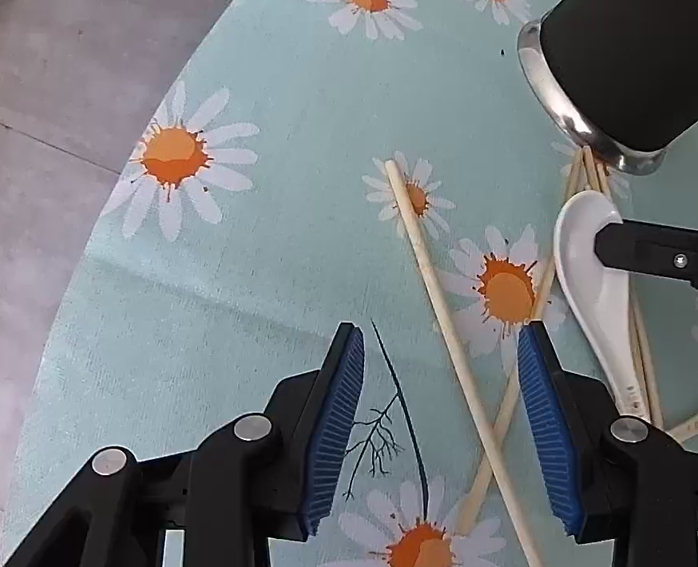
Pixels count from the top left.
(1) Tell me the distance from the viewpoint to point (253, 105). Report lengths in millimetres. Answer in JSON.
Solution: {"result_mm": 180}
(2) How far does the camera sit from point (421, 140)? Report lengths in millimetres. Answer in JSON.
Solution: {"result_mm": 200}
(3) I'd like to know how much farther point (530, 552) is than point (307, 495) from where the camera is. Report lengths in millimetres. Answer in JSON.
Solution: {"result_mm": 73}
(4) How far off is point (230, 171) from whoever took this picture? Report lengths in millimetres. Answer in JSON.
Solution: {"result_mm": 169}
